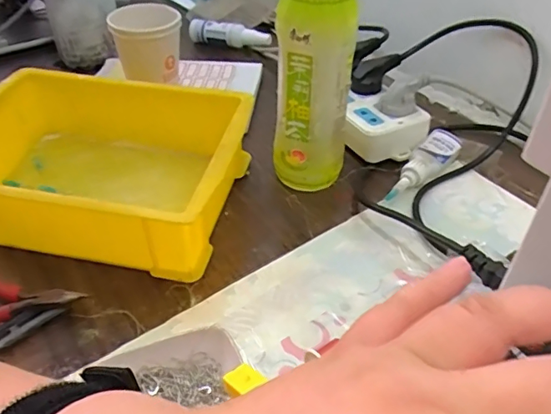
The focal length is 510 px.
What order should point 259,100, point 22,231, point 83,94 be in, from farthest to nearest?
point 259,100, point 83,94, point 22,231

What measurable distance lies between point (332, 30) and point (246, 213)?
0.573 ft

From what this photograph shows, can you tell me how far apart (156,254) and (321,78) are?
18.7 cm

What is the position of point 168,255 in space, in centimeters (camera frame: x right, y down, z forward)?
(-8.0, 3.6, 38.1)

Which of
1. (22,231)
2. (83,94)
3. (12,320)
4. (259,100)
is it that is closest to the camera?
(12,320)

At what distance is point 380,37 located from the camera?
22.74 inches

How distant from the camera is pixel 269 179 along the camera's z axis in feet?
1.66

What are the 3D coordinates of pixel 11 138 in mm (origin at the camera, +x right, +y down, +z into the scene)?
(-251, -65, 483)

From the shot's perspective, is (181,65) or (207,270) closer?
(207,270)

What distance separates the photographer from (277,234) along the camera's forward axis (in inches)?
17.13

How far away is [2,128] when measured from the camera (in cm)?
46.8

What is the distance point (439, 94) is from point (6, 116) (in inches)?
18.42

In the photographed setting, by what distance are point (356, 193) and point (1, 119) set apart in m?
0.33

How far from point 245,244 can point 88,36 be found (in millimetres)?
381

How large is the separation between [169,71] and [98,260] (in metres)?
0.23

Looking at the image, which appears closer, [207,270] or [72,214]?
[72,214]

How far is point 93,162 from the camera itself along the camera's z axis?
51.4 cm

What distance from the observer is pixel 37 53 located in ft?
2.24

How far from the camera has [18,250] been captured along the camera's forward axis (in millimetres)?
427

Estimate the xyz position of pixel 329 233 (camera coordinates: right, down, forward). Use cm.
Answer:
(4.7, 2.3, 44.1)

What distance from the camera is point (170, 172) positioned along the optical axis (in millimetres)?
484

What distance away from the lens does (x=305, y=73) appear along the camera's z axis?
40.5 centimetres

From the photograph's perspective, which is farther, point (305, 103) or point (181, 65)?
point (181, 65)
